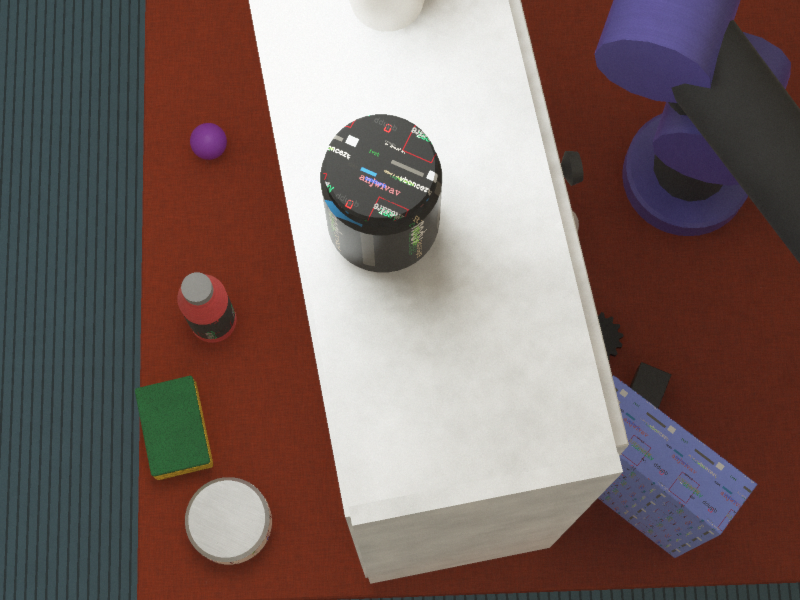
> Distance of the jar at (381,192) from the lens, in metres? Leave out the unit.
0.89
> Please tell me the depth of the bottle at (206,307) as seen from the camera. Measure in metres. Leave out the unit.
1.40
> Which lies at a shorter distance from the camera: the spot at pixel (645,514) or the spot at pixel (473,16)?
spot at pixel (473,16)
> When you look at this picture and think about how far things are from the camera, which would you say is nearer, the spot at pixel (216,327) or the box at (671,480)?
box at (671,480)
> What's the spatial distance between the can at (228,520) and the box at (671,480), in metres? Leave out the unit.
0.45
